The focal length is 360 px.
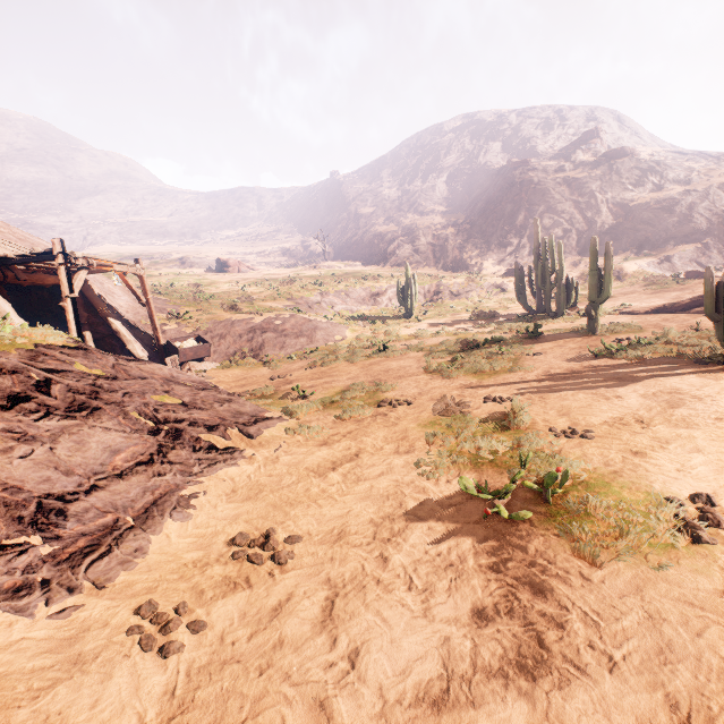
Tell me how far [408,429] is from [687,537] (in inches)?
165

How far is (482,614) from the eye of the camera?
297cm

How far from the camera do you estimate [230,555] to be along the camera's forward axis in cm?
397

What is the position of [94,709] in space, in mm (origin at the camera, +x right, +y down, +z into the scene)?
(-1789, 2324, 2425)

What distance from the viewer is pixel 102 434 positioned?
504 cm

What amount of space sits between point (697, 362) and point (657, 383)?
2.07 m

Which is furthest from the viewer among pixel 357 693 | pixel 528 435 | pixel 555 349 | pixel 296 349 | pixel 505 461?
pixel 296 349

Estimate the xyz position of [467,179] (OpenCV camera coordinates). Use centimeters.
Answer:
(2201, -3826, 7590)

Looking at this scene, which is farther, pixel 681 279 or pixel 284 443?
pixel 681 279

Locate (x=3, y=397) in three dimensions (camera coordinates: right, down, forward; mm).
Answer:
(-4582, 446, 4627)

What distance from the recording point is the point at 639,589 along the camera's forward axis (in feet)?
9.86

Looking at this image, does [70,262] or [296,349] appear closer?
[70,262]

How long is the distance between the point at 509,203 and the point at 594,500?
206ft

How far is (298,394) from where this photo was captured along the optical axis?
10709 mm

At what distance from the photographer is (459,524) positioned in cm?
408

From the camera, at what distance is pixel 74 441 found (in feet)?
15.6

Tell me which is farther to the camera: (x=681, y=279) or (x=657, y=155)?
(x=657, y=155)

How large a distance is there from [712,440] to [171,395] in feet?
28.1

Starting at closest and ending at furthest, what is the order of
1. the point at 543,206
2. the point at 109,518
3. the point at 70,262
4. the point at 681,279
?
the point at 109,518 → the point at 70,262 → the point at 681,279 → the point at 543,206

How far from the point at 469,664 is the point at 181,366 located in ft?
51.1

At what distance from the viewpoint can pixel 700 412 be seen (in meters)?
6.13

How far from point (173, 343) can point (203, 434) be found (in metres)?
11.0

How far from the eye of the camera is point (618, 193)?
48497 mm
